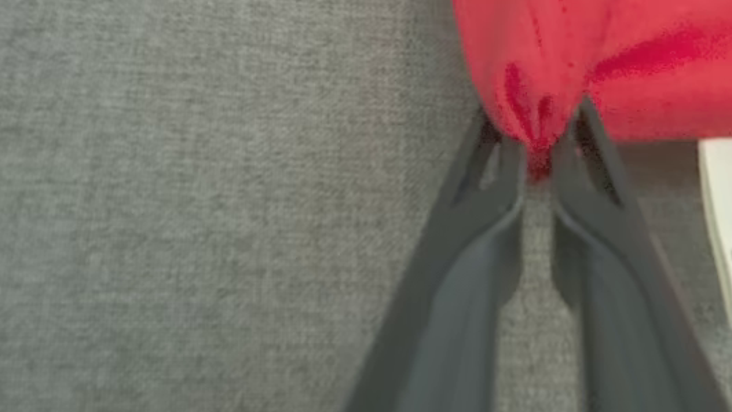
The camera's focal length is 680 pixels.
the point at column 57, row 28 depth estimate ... 12.7 centimetres.
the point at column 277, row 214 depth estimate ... 12.2 centimetres.
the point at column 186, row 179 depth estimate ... 12.2 centimetres.
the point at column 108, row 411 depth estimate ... 11.3 centimetres.
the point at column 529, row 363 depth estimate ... 12.1 centimetres.
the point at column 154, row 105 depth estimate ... 12.5 centimetres.
